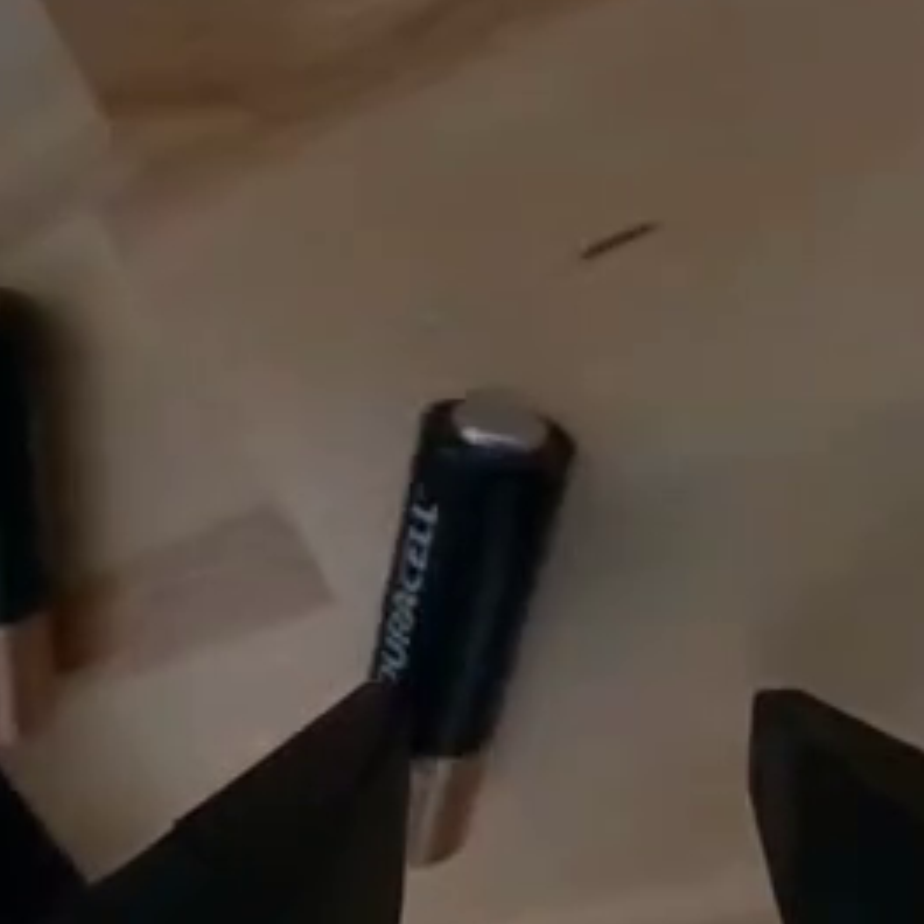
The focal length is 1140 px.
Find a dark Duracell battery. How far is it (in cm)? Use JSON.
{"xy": [491, 460], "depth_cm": 10.1}
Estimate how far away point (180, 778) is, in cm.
13.4
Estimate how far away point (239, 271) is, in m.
0.103
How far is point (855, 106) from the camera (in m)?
0.087
